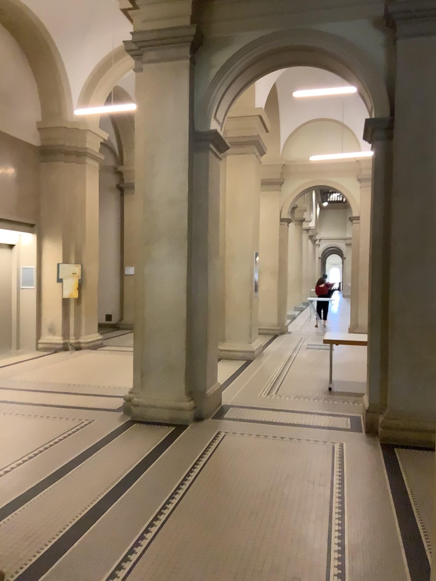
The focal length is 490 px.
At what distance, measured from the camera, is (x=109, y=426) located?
495 centimetres

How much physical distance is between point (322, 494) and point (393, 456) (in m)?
1.06

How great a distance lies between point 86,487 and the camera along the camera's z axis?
3.62 metres

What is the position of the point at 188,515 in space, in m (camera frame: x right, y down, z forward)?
(-0.19, 1.54, 3.23)

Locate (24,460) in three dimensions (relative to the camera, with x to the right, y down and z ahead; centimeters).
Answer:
(-161, 148, 407)

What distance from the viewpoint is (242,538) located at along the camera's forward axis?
2959 mm

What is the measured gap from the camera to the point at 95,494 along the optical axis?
11.5ft

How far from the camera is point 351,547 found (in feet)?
9.48

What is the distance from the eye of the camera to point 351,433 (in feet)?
15.9

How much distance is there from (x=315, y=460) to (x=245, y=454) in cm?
62

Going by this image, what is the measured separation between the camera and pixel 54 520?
10.3ft

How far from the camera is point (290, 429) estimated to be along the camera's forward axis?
492 centimetres

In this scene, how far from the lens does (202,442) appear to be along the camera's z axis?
15.0 feet

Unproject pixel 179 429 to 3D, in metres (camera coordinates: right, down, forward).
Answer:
(-0.38, 1.47, 4.93)
